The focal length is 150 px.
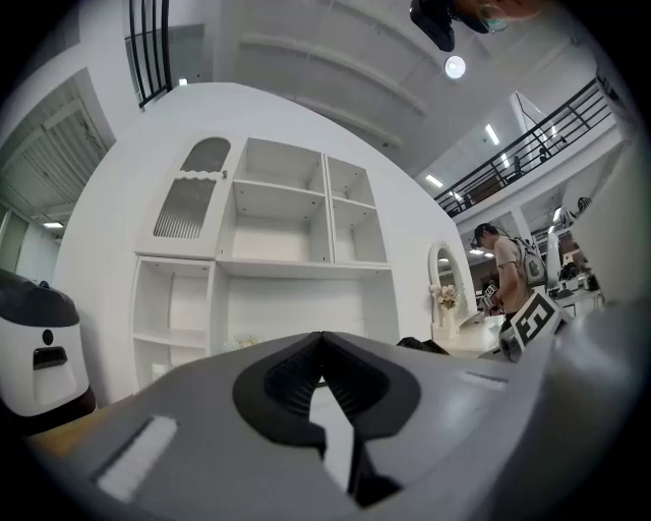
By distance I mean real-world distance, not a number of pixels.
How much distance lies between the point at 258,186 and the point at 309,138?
952mm

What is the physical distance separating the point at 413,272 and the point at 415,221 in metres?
0.552

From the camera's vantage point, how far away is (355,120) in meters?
3.786

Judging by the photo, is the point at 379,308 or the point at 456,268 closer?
the point at 379,308

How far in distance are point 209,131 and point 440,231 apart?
2.197 m

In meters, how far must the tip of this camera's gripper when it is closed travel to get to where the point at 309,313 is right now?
0.649

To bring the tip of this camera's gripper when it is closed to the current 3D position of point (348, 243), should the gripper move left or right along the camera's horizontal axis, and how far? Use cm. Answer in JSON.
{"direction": "right", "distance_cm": 15.1}

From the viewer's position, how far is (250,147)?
0.658 metres

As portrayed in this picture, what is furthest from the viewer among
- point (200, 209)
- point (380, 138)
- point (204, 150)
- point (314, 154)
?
point (380, 138)

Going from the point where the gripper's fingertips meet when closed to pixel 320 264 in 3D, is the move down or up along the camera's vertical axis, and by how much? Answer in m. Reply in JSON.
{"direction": "up", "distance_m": 0.032}

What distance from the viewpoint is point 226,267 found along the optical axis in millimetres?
488

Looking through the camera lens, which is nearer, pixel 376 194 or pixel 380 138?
pixel 376 194

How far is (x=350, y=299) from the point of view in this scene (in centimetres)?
81.9

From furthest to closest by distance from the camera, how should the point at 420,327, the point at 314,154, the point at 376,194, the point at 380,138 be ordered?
the point at 380,138
the point at 376,194
the point at 420,327
the point at 314,154

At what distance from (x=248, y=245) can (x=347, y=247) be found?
548 mm

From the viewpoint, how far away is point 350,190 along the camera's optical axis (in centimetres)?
100.7

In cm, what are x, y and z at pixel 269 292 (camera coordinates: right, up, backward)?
(-24.5, -16.0, -68.0)

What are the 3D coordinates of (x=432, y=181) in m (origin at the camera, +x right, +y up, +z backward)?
(4.197, 2.905, -4.747)

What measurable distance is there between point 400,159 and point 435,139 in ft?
4.705

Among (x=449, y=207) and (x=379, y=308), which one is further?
(x=449, y=207)

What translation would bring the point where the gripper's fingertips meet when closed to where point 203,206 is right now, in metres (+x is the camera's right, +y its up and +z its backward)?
(-0.409, 0.230, -0.323)

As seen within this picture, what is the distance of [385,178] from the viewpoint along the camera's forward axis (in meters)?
1.355

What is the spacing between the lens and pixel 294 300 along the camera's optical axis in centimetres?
71.1

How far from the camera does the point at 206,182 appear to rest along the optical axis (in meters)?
0.458

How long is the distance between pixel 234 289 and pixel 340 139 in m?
1.601

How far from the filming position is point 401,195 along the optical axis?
1.366 metres

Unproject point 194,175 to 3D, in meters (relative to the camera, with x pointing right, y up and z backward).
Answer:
(-0.487, 0.316, -0.446)
